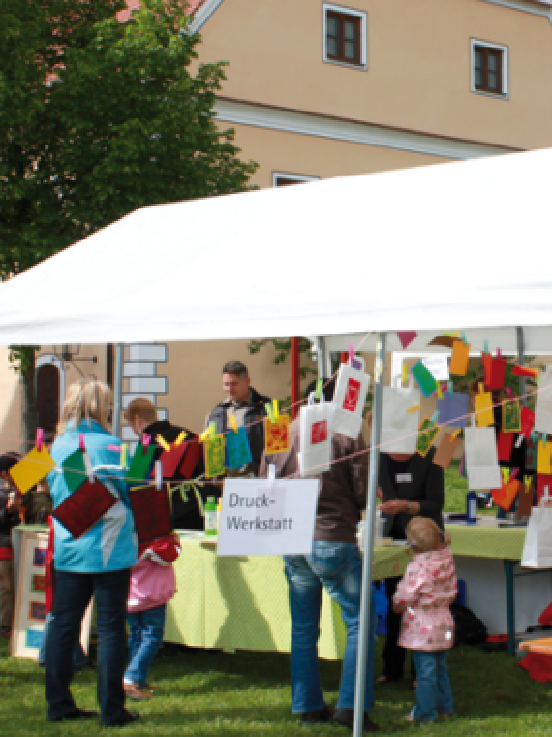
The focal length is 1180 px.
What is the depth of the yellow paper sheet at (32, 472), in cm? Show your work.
Endpoints: (14, 484), (50, 451)
Physical span ≈ 18.9 cm
Span in pixels = √((50 − 14)² + (484 − 451)²) = 49 px
Distance = focal length × physical span ÷ span in pixels = 1180 × 18.9 ÷ 49 = 455.1 cm
